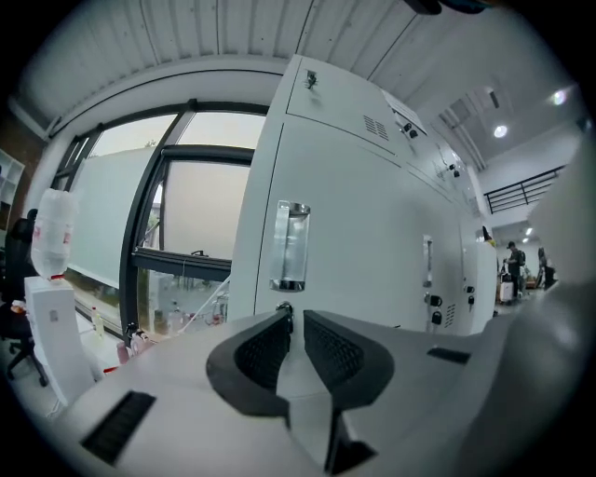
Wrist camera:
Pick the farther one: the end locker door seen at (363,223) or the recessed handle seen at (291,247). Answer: That's the end locker door.
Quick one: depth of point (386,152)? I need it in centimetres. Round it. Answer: It's roughly 25 centimetres from the lens.
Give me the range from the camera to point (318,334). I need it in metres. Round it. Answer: Roughly 0.09 metres from the viewpoint.
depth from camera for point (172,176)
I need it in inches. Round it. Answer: It's 34 inches away.
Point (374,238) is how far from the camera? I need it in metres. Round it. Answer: 0.20 metres from the camera.
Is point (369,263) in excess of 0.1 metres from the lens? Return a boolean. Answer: true
